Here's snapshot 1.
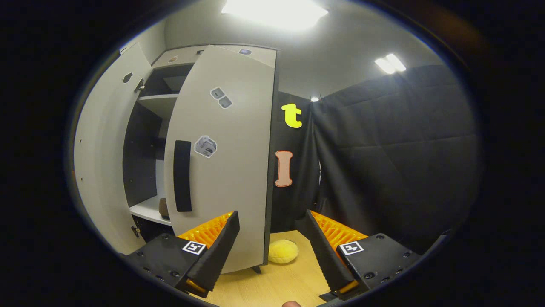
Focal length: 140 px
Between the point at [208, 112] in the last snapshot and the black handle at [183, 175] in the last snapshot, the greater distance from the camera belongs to the point at [208, 112] in the last snapshot.
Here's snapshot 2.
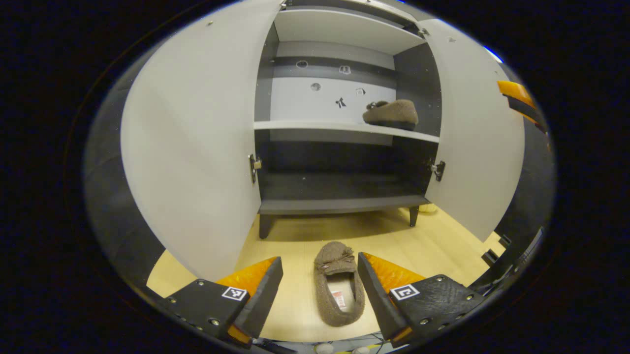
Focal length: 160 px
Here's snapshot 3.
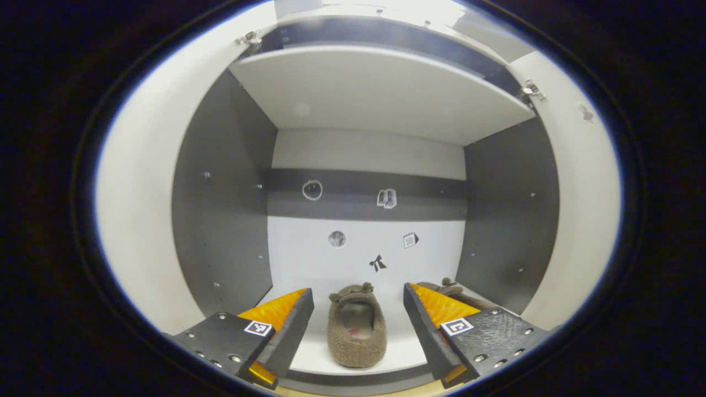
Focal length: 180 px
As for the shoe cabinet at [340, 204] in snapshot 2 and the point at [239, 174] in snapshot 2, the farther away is the shoe cabinet at [340, 204] in snapshot 2.
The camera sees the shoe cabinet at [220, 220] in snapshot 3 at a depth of 193 millimetres.
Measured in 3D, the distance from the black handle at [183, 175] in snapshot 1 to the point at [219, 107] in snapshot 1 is 190 millimetres.
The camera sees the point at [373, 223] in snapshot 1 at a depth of 602 millimetres.
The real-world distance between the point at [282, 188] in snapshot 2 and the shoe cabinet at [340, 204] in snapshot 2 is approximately 168 millimetres.
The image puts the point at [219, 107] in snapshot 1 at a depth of 286 millimetres.
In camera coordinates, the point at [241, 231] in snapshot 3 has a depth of 254 millimetres.
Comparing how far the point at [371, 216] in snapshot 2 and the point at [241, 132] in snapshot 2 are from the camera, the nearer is the point at [241, 132] in snapshot 2.
